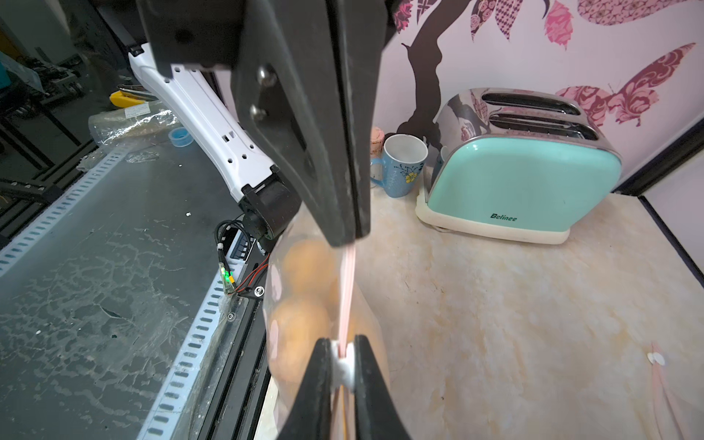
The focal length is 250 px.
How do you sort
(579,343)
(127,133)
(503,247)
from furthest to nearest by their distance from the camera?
(127,133)
(503,247)
(579,343)

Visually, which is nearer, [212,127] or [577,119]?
[212,127]

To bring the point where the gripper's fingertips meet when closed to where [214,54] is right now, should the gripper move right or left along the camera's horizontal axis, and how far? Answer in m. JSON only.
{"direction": "left", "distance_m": 0.051}

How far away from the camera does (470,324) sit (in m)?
0.379

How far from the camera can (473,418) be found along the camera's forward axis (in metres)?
0.313

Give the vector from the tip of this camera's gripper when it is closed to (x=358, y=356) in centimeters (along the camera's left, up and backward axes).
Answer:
(-0.4, 0.6, 1.4)

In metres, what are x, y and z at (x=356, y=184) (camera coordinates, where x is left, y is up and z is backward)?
(-0.005, 0.009, -0.090)

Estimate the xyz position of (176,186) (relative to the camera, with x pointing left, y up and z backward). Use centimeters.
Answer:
(35.1, 5.0, -51.9)

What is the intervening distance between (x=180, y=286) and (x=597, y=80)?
0.815 m

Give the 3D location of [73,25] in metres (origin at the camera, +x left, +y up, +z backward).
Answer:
(0.295, 0.189, -0.268)

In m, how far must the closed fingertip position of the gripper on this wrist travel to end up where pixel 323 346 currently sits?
0.014

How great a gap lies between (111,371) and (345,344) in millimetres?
416

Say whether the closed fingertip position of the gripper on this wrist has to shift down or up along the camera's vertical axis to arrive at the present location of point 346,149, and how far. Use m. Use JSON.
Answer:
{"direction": "up", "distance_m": 0.071}

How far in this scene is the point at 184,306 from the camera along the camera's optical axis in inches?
14.89

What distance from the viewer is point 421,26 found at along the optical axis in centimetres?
44.8

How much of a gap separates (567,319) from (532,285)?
60 mm

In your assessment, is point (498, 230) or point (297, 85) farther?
point (498, 230)

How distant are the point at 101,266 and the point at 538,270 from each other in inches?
29.57

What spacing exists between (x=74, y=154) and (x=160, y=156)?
0.190m

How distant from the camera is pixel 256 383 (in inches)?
12.96

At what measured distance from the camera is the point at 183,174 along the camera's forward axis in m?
0.538

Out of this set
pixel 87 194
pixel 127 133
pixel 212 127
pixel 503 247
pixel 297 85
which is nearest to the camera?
pixel 297 85

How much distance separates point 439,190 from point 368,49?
1.222 feet

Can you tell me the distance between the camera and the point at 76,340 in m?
0.346

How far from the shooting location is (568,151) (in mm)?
339

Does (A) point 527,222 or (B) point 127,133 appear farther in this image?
(B) point 127,133

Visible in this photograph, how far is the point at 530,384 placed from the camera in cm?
33.6
